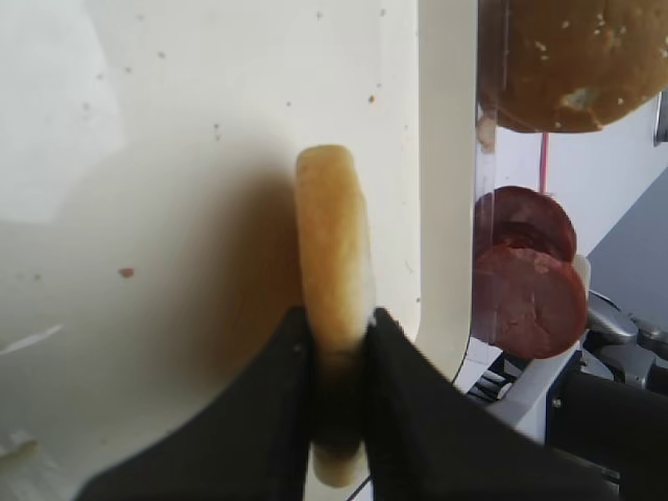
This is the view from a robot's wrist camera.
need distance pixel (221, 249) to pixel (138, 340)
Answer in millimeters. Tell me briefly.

Somewhere around 35 millimetres.

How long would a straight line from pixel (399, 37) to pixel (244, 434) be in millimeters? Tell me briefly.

Around 187 millimetres, point to point.

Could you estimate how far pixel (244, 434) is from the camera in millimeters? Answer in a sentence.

The camera is 67 millimetres from pixel (244, 434).

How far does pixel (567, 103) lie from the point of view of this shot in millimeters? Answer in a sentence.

That's 226 millimetres.

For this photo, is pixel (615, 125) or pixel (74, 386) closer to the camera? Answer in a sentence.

It's pixel (74, 386).

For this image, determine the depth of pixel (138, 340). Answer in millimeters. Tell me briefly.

138 millimetres or so.

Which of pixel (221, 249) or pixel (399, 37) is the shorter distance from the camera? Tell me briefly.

Should be pixel (221, 249).

